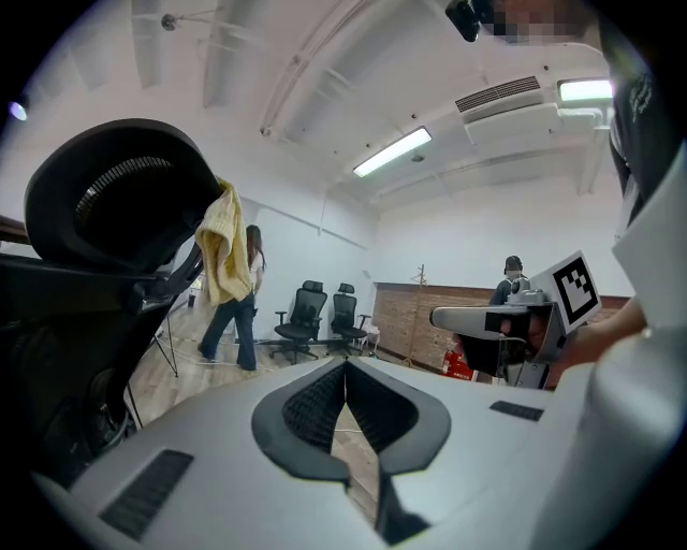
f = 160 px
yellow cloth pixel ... 222,252
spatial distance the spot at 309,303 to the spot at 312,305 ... 6 cm
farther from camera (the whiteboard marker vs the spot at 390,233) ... Not visible
